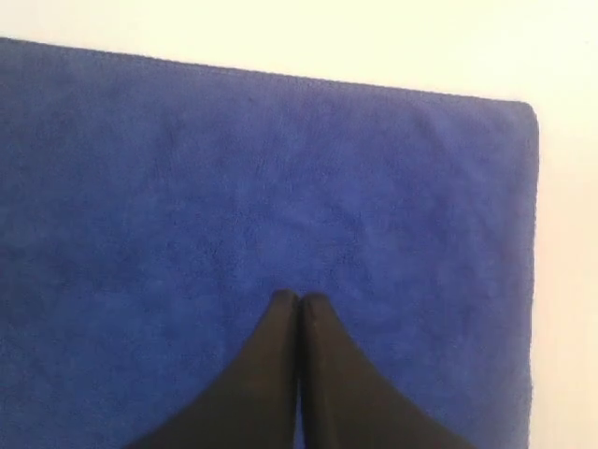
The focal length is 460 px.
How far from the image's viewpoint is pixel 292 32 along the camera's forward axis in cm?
23.2

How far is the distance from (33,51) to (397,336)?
20.6 centimetres

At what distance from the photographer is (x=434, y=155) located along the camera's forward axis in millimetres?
216

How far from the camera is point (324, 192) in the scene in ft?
0.678

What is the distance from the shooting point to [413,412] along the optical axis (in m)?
0.069

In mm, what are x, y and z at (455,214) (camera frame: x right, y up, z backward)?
(71, -4, -209)

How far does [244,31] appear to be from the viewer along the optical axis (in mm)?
230

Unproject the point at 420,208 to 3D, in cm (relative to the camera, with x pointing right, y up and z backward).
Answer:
(5.6, -0.1, -20.9)

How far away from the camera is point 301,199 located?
0.205 metres

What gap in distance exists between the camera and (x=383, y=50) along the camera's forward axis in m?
0.233

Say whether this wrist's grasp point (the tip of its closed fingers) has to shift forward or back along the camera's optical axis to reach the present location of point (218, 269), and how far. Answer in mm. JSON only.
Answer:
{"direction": "forward", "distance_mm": 74}

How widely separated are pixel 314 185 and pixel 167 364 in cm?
9.6

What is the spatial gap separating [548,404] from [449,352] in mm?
49

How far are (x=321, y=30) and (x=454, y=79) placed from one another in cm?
7.1

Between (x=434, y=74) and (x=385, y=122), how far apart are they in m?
0.040

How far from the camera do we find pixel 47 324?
0.601 ft

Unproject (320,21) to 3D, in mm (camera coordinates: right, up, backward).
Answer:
(11, 93, -235)

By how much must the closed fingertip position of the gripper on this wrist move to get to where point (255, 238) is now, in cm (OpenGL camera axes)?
(-1.8, 1.7, -7.9)

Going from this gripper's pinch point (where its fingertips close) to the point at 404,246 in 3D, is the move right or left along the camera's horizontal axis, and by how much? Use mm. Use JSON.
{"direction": "right", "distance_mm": 48}

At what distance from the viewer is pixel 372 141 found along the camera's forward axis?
0.705 ft

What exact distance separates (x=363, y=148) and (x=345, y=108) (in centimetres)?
2.1

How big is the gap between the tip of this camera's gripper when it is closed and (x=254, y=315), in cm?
7.4
